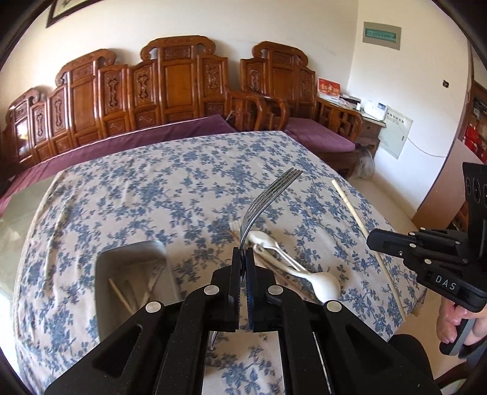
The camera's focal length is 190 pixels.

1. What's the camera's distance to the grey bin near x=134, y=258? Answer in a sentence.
The distance from the camera to the grey bin near x=134, y=258 is 26.1 centimetres.
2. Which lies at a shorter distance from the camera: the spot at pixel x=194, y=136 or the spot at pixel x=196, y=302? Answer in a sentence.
Of the spot at pixel x=196, y=302 and the spot at pixel x=194, y=136, the one nearer the lens is the spot at pixel x=196, y=302.
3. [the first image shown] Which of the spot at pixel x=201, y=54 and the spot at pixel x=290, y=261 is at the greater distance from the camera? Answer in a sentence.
Of the pair the spot at pixel x=201, y=54 and the spot at pixel x=290, y=261, the one farther out is the spot at pixel x=201, y=54.
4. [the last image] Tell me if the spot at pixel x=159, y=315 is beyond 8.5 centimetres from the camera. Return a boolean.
false
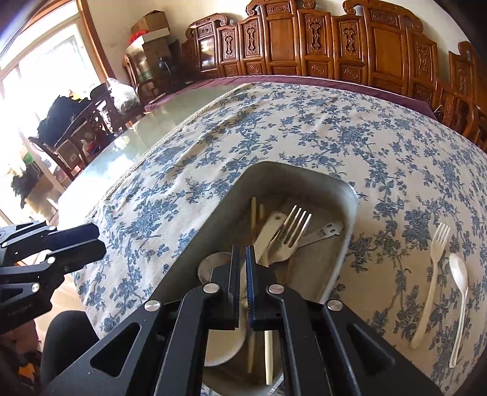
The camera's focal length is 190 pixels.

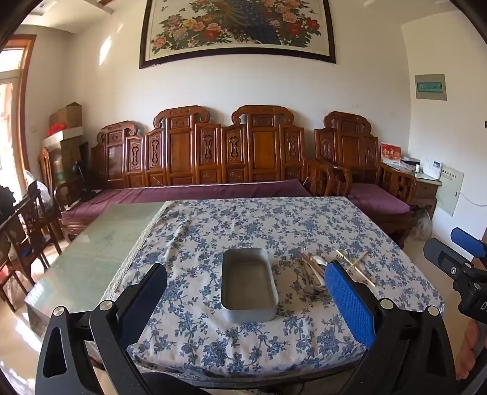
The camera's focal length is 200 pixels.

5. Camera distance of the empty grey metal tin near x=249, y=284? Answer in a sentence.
The distance from the camera to the empty grey metal tin near x=249, y=284 comes out to 47.0 centimetres.
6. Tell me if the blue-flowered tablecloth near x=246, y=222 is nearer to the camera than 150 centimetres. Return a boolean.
true
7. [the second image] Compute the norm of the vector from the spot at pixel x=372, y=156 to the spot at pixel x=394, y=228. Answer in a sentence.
Between the spot at pixel x=372, y=156 and the spot at pixel x=394, y=228, the distance is 13.1 centimetres.
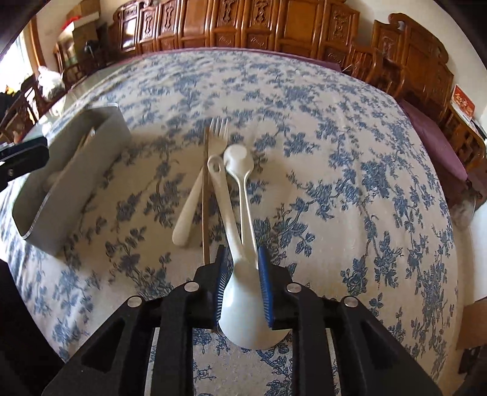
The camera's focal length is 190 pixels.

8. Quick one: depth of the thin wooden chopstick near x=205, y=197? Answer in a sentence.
In this image, the depth of the thin wooden chopstick near x=205, y=197 is roughly 17.1 centimetres.
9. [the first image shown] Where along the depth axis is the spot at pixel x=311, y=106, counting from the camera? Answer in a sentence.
Relative to the camera, the spot at pixel x=311, y=106 sits at a depth of 142.5 centimetres.
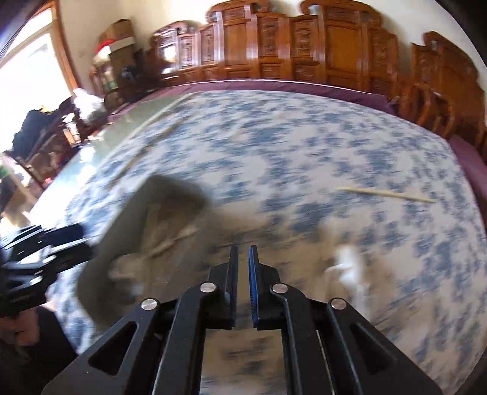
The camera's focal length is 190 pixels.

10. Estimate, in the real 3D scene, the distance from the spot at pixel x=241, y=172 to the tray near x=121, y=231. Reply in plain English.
Straight-line distance, the spot at pixel x=241, y=172 to the tray near x=121, y=231: 20.3 centimetres.
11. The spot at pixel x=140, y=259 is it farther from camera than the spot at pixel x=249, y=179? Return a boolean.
false
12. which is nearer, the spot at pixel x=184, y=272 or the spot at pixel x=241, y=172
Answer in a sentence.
Weighing the spot at pixel x=184, y=272 against the spot at pixel x=241, y=172 for camera distance, the nearer is the spot at pixel x=184, y=272.
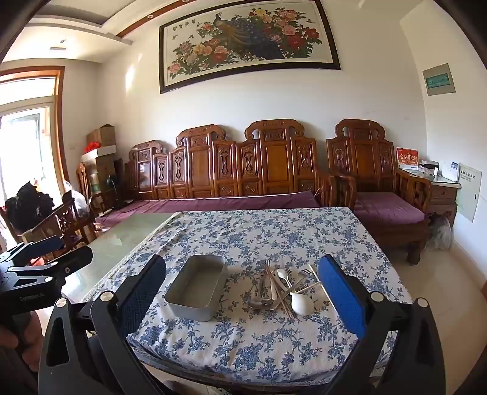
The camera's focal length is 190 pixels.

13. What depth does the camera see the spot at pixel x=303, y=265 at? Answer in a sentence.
The distance from the camera to the spot at pixel x=303, y=265 is 54.2 centimetres.
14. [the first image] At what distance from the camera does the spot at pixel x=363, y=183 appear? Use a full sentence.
The distance from the camera to the spot at pixel x=363, y=183 comes out to 151.1 centimetres.
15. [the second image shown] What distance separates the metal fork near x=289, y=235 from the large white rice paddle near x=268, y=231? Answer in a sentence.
The real-world distance between the metal fork near x=289, y=235 and the large white rice paddle near x=268, y=231 is approximately 2.2 centimetres.
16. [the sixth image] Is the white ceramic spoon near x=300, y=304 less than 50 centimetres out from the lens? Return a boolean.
true
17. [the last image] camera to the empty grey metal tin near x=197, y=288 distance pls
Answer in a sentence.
From the lens, the empty grey metal tin near x=197, y=288 is about 49.2 centimetres away.
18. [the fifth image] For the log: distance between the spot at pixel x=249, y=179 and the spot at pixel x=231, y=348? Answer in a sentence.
The 3D distance between the spot at pixel x=249, y=179 and the spot at pixel x=231, y=348 comes to 23.2 centimetres.
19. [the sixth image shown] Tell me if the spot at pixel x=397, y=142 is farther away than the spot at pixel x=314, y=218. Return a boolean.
true
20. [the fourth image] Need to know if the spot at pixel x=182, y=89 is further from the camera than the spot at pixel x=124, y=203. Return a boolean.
true
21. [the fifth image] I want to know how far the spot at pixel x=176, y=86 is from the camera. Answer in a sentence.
Looking through the camera, the spot at pixel x=176, y=86 is about 134.2 centimetres away.
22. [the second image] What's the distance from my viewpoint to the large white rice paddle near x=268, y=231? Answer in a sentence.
The distance from the camera to the large white rice paddle near x=268, y=231 comes out to 18.9 centimetres.
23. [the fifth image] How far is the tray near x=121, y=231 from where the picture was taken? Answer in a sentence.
The distance from the camera to the tray near x=121, y=231 is 21.6 centimetres.
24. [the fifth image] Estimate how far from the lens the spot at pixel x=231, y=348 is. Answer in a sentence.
The camera depth at the spot at pixel x=231, y=348 is 14.1 centimetres.
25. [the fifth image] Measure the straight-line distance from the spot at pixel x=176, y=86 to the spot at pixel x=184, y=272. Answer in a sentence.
The Euclidean distance from the spot at pixel x=176, y=86 to the spot at pixel x=184, y=272 measures 163.0 centimetres.
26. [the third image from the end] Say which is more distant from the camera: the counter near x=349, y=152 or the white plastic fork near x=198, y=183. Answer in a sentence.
Comparing the counter near x=349, y=152 with the white plastic fork near x=198, y=183, the object at greater depth is the counter.
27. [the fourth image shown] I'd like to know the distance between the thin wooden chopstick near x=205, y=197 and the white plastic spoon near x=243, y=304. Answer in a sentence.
The distance from the thin wooden chopstick near x=205, y=197 to the white plastic spoon near x=243, y=304 is 9.9 centimetres.
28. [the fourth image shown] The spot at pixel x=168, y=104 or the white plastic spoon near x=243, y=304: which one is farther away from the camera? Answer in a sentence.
Of the spot at pixel x=168, y=104 and the white plastic spoon near x=243, y=304, the camera is farther from the spot at pixel x=168, y=104.
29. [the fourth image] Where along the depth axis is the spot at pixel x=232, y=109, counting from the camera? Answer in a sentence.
The estimated depth of the spot at pixel x=232, y=109 from the camera is 25.5 centimetres.
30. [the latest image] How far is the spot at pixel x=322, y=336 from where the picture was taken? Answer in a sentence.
The z-distance from the camera to the spot at pixel x=322, y=336 is 29.8 centimetres.
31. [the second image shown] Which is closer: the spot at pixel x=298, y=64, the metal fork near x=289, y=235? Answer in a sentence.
When the spot at pixel x=298, y=64 and the metal fork near x=289, y=235 are compared by distance to the camera, the closer is the metal fork near x=289, y=235.
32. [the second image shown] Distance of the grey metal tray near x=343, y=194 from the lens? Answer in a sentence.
Along the camera's viewing axis, the grey metal tray near x=343, y=194 is 16.6 centimetres out.
